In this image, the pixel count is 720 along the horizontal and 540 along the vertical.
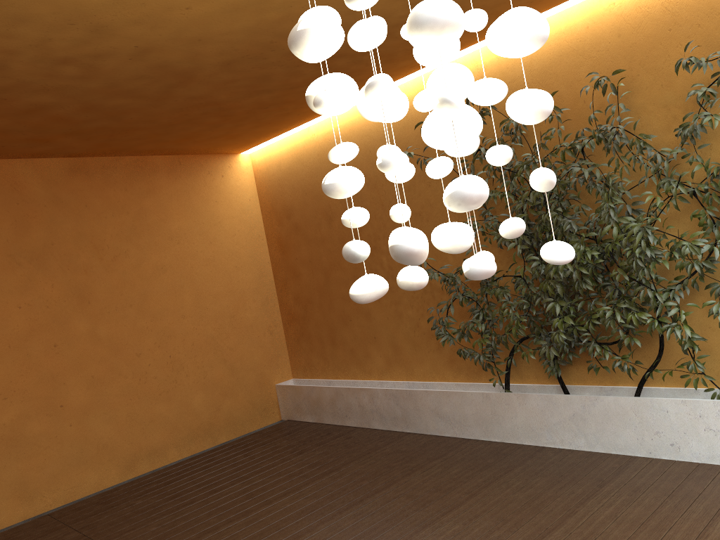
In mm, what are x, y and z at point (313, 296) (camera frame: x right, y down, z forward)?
(-488, 279, 6601)

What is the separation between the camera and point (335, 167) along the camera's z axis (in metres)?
6.07

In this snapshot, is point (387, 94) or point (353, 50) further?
point (353, 50)

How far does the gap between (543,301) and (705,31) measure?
185 centimetres

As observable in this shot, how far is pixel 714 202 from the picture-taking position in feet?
12.2

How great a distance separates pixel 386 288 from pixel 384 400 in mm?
4034

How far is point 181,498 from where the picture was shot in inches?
193

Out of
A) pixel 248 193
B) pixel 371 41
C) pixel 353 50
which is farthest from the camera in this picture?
pixel 248 193

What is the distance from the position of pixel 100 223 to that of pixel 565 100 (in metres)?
4.19

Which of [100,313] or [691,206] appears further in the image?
[100,313]

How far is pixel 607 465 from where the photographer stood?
3.99 meters

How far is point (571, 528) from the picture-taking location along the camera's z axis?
326cm

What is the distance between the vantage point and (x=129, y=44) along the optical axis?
3.44 m

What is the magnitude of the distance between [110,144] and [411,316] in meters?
3.08

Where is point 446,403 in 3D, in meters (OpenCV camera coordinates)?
(0.71, 1.10, 5.16)

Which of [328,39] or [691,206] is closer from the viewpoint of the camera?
[328,39]

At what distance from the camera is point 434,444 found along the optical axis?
199 inches

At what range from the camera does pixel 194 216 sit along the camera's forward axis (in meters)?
6.49

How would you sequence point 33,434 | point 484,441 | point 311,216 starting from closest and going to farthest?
point 484,441
point 33,434
point 311,216

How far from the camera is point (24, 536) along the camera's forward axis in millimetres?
4696

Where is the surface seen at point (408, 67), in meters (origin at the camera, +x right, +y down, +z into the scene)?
(0.38, -1.58, 4.88)

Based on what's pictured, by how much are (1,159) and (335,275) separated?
3.14 meters

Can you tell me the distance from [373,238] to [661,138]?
106 inches
